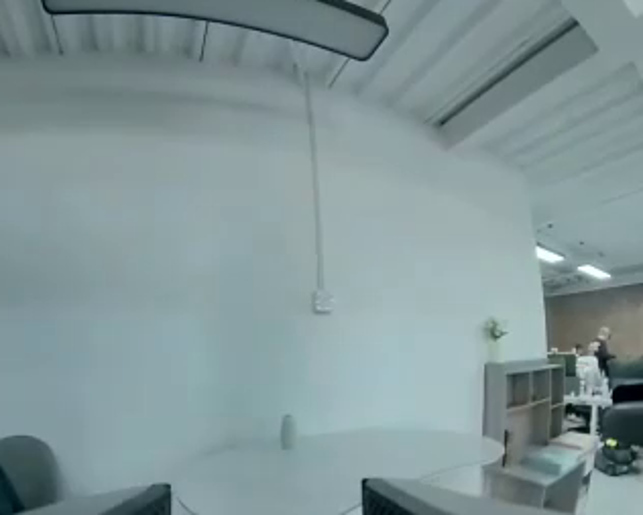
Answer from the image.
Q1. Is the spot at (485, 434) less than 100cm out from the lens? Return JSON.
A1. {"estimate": false}

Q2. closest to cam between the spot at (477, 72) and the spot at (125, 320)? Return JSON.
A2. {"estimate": "spot at (125, 320)"}

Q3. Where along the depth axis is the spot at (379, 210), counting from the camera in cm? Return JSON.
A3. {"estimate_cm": 164}

